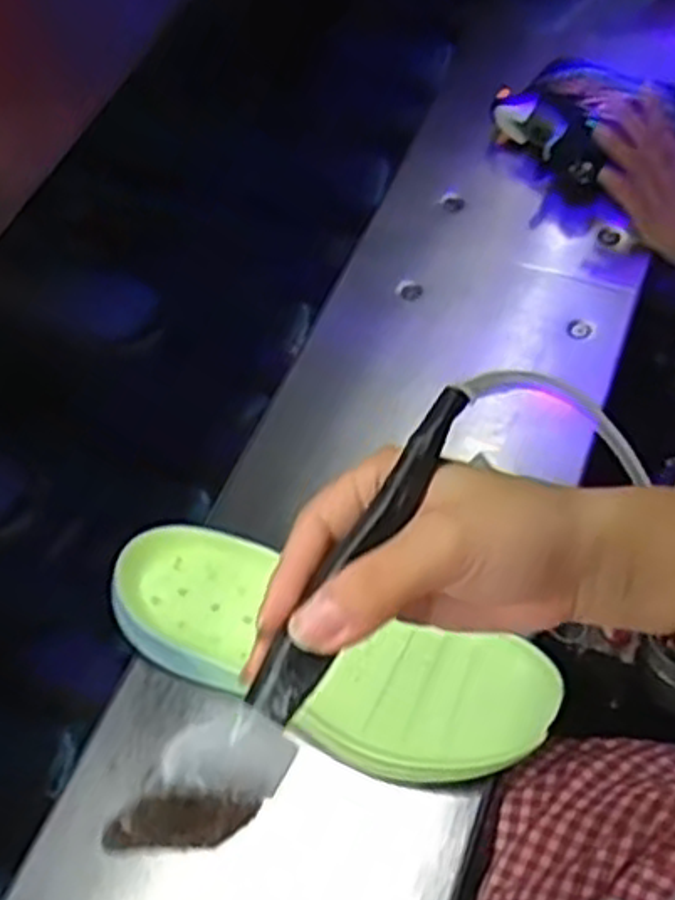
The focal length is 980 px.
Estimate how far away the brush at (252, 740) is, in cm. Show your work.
Edge pixels: (468, 397), (116, 851)
Actual size across the view ≈ 17.9 cm
Apparent size = √((468 - 116)² + (851 - 397)²) = 574 px
Depth = focal length · actual size / apparent size = 980 · 17.9 / 574 = 30.6 cm
